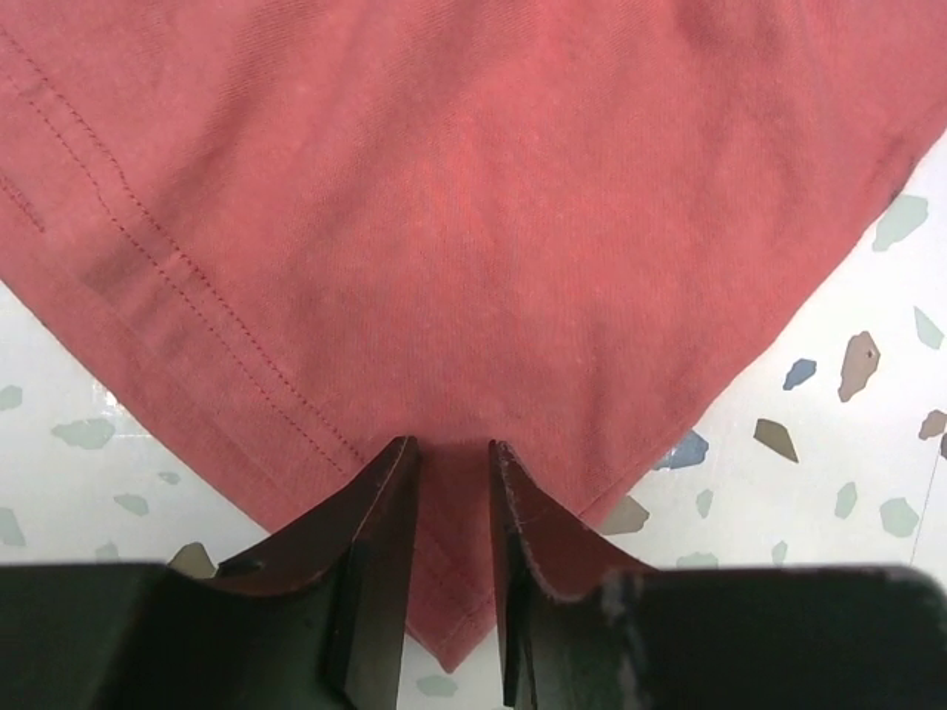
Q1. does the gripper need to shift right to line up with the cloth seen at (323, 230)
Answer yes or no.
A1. No.

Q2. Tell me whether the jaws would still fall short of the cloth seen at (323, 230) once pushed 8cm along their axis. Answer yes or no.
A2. No.

